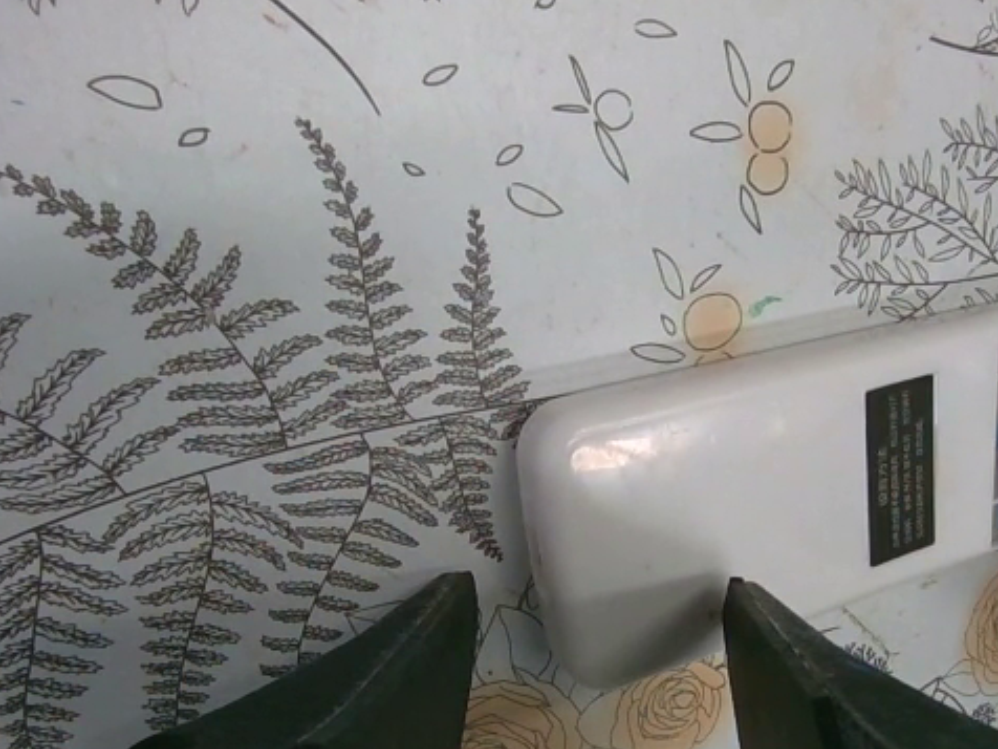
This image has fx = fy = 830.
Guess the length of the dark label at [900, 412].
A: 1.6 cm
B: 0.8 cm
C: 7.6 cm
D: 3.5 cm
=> D: 3.5 cm
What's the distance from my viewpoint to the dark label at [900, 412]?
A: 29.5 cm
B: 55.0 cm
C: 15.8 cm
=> C: 15.8 cm
